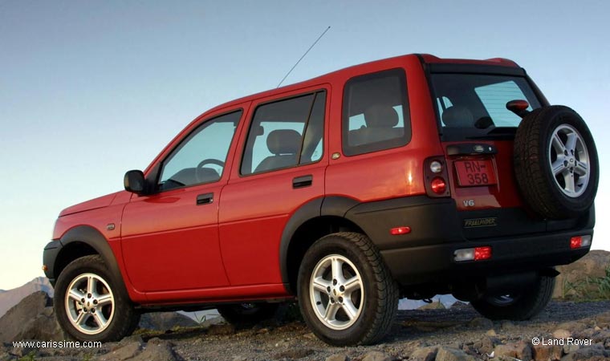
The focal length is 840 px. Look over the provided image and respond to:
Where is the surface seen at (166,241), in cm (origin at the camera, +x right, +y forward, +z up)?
(-113, 680, -50)

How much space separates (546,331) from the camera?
5.96m

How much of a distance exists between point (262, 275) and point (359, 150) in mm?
1255

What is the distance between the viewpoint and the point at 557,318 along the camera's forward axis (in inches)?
273

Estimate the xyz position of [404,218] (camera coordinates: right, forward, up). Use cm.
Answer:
(62, 523, -24)

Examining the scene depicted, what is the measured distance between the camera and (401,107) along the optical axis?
548 cm

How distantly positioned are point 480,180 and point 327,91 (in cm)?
129

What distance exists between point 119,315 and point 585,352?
4.18 meters

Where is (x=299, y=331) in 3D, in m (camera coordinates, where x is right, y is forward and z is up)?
(-0.05, 7.23, -1.31)

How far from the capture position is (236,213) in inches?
245

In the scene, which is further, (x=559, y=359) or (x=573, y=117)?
(x=573, y=117)

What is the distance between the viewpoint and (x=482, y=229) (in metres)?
5.37

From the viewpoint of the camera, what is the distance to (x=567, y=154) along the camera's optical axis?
557 centimetres

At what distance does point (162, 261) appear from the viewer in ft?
22.5

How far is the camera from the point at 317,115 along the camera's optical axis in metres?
5.99

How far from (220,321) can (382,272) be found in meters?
4.55

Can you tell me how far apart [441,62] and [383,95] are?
471 millimetres

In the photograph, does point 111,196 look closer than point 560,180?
No

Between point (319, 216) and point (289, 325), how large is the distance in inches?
102

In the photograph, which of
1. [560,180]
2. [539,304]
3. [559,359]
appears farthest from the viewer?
[539,304]

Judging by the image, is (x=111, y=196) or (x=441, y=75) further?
(x=111, y=196)

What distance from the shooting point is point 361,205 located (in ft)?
17.8

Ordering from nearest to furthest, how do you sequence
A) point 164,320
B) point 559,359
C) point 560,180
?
point 559,359, point 560,180, point 164,320
